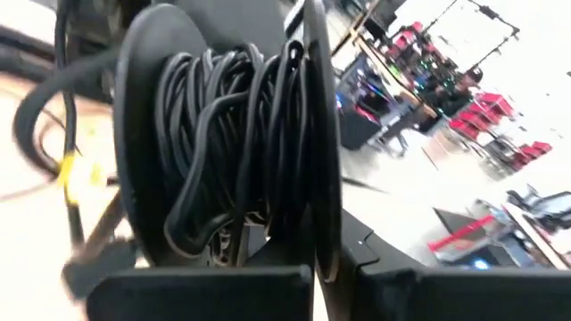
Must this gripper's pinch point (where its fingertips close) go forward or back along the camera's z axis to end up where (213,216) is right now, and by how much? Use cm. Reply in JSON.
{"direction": "back", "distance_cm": 1.9}

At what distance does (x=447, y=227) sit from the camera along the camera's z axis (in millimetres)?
3302

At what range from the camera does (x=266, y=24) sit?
0.17m

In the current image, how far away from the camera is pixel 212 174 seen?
0.289ft

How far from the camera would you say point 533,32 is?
4301 mm

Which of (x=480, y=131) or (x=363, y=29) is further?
(x=480, y=131)

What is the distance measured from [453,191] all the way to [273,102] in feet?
16.61

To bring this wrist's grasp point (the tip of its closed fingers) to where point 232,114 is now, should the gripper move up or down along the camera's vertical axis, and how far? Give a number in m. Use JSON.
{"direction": "up", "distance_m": 0.032}

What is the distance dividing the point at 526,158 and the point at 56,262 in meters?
6.12

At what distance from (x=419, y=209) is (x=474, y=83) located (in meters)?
1.62

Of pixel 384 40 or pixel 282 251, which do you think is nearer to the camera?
pixel 282 251

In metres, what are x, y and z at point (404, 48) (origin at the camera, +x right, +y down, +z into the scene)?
(1.439, -1.312, 3.419)

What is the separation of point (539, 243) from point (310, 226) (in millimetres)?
2839

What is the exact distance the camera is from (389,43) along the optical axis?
347.2cm

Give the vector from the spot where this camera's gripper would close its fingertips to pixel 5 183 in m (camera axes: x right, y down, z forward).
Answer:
(-0.286, 0.007, 0.172)

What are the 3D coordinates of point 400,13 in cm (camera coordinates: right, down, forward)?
(138.9, -173.3, 342.0)

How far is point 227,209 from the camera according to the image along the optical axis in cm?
9.1

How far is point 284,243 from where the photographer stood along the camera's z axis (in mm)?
66

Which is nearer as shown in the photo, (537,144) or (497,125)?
(537,144)

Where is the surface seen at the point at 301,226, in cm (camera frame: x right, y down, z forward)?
(0.4, 1.8, 7.5)

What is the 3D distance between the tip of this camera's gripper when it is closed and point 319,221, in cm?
3.4

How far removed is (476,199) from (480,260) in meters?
3.21

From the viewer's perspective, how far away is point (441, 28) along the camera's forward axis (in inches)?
134.76

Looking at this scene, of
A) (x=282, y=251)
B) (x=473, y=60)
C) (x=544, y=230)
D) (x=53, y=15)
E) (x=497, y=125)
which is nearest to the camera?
(x=282, y=251)

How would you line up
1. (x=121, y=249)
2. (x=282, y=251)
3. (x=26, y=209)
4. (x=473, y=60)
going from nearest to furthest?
(x=282, y=251), (x=121, y=249), (x=26, y=209), (x=473, y=60)

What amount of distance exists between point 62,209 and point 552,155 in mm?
6024

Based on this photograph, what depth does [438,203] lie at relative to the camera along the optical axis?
3.66 m
